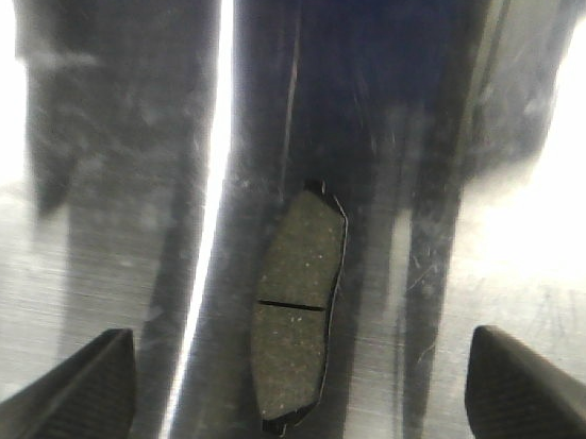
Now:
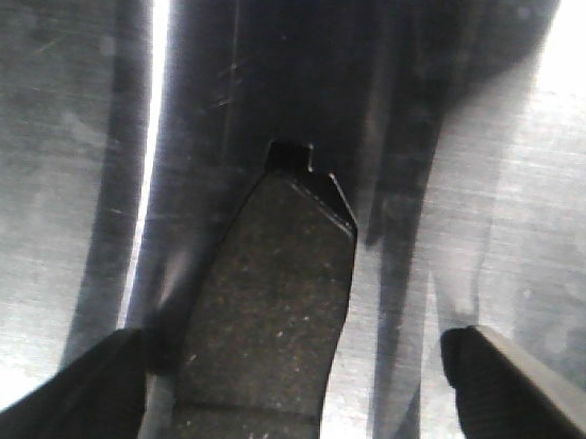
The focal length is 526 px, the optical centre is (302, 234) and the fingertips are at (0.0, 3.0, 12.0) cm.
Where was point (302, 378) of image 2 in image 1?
[318, 287]
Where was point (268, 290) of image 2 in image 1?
[302, 242]
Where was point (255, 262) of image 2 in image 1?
[296, 229]
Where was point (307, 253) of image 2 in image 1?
[321, 225]
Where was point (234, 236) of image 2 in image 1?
[285, 218]
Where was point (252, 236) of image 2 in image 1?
[295, 216]
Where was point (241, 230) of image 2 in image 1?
[289, 214]
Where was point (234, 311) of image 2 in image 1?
[286, 253]
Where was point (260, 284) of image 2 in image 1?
[298, 239]
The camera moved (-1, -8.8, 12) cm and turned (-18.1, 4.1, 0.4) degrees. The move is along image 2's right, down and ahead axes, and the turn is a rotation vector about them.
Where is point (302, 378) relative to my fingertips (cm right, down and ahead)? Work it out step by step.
In image 1: (318, 287)
Lens distortion: small
With the camera's turn undone = (318, 287) rotated by (18.1, -4.1, -0.4) degrees = (280, 119)
Parallax in y = 119 - 378 = -259 px
Pixels from centre = 119 - 234 = -115 px
Depth = (focal length · move down - pixels from centre · move ahead) / parallax = (526 · (-8.8) - (-115) · 12) / (-259) = (-4628.8 - (-1380)) / (-259) = -3248.8 / (-259) = 12.5 cm
Right of the camera = (x - centre x) · depth / focal length = (302 - 302) · 12.5 / 526 = 0.0 cm
Down from the camera = (y - centre y) · depth / focal length = (378 - 234) · 12.5 / 526 = 3.4 cm
From the fingertips = (right, down, depth) - fingertips = (0.0, 3.4, 12.5) - (0.0, 3.0, 12.0) = (0.0, 0.4, 0.5) cm
Would closing now pinch that exact spot? yes
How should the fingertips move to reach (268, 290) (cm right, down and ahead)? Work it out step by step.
In image 1: (302, 242)
Lens distortion: small
With the camera's turn undone = (302, 242) rotated by (18.1, -4.1, -0.4) degrees = (263, 71)
Parallax in y = 71 - 290 = -219 px
Pixels from centre = 71 - 234 = -163 px
Depth = (focal length · move down - pixels from centre · move ahead) / parallax = (526 · (-8.8) - (-163) · 12) / (-219) = (-4628.8 - (-1956)) / (-219) = -2672.8 / (-219) = 12.2 cm
Right of the camera = (x - centre x) · depth / focal length = (268 - 302) · 12.2 / 526 = -0.8 cm
Down from the camera = (y - centre y) · depth / focal length = (290 - 234) · 12.2 / 526 = 1.3 cm
From the fingertips = (right, down, depth) - fingertips = (-0.8, 1.3, 12.2) - (0.0, 3.0, 12.0) = (-0.8, -1.7, 0.2) cm
Would closing now pinch that exact spot? maybe
